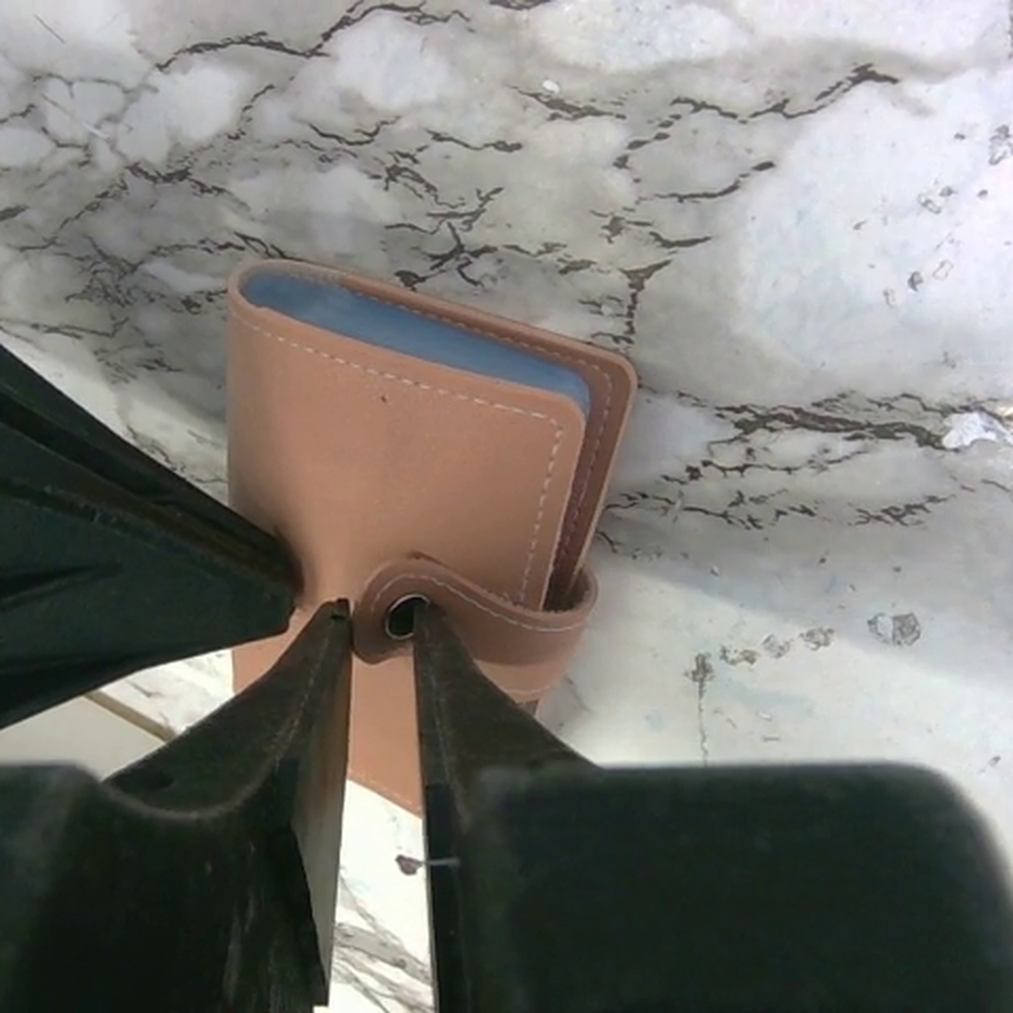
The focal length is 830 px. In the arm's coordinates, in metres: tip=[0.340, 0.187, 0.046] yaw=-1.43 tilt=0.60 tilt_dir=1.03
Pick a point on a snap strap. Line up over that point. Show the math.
Snap strap: pixel (497, 613)
Spot straight below the gripper: (390, 617)
Offset right in the image ~ 0.020 m
Offset up in the image ~ 0.004 m
Image right, in the arm's axes = (cos(yaw), sin(yaw)) = (cos(-1.43), sin(-1.43)) = (0.140, -0.990)
Image up, in the arm's axes = (-sin(yaw), cos(yaw)) = (0.990, 0.140)
Move = offset right * image right + offset up * image up = 0.020 * (0.140, -0.990) + 0.004 * (0.990, 0.140) = (0.007, -0.019) m
Target = tip + move = (0.340, 0.187) + (0.007, -0.019) = (0.347, 0.168) m
Length of the move = sqrt(0.007**2 + (-0.019)**2) = 0.02025 m
Lined up to begin with (within 0.02 m)? 0.02025 >= 0.02, so no
